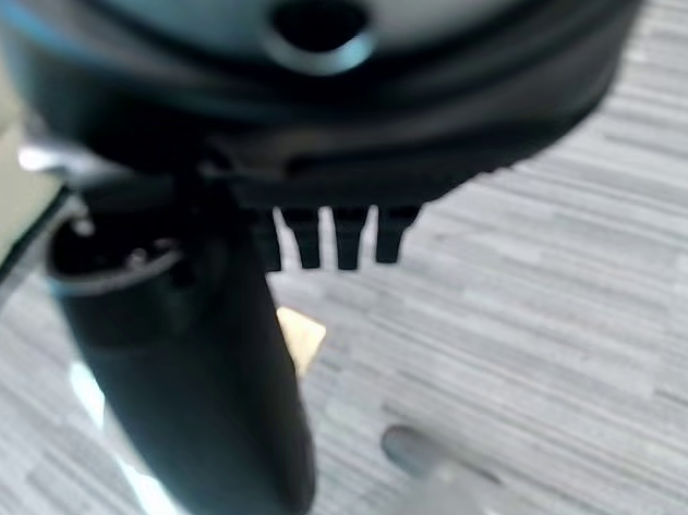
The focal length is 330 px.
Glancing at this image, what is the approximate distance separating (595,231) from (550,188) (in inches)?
4.88

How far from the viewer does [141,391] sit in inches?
2.95

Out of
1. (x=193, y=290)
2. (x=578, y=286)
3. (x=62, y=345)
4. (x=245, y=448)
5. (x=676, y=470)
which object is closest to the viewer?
(x=193, y=290)

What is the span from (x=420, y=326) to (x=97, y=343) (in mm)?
599

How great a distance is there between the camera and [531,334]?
22.91 inches

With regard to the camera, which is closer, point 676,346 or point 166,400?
point 166,400

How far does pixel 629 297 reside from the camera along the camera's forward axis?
581 millimetres

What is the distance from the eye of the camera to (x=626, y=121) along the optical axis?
742 mm

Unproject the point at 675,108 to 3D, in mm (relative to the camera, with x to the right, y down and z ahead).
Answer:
(737, -332, 733)

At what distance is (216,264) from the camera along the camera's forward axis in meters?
0.072

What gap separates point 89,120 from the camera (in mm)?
51

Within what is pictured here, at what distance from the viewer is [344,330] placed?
64.6cm

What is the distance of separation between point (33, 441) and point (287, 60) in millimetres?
1002

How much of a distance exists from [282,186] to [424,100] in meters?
0.029

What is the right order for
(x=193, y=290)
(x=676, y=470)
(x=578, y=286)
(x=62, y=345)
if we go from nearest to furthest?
(x=193, y=290)
(x=676, y=470)
(x=578, y=286)
(x=62, y=345)

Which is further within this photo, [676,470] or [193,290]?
[676,470]

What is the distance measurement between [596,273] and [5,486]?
1.259m

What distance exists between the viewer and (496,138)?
5.7 cm

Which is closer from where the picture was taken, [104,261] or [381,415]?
[104,261]

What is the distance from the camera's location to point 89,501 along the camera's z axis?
0.604 m

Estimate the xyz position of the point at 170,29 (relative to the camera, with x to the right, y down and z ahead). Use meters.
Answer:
(-0.022, -0.028, 0.042)

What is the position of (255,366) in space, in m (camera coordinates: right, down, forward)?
(-0.023, 0.029, 0.085)

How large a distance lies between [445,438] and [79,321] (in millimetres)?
592
